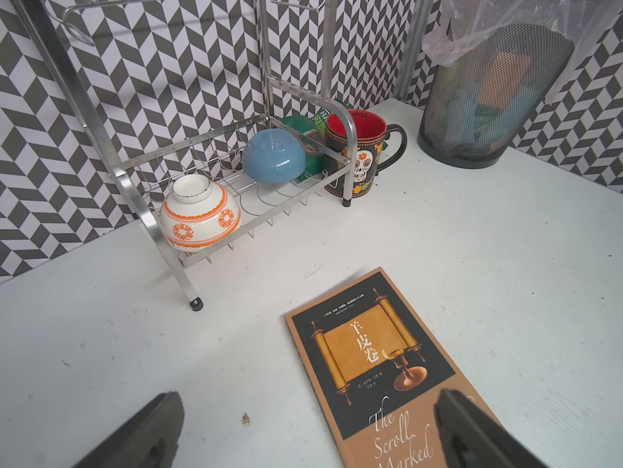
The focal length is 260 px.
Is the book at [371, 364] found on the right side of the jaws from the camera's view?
Yes.

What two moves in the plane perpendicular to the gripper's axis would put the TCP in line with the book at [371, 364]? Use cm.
right 10.7 / down 17.0

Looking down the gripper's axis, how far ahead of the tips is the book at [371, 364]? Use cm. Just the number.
15.3

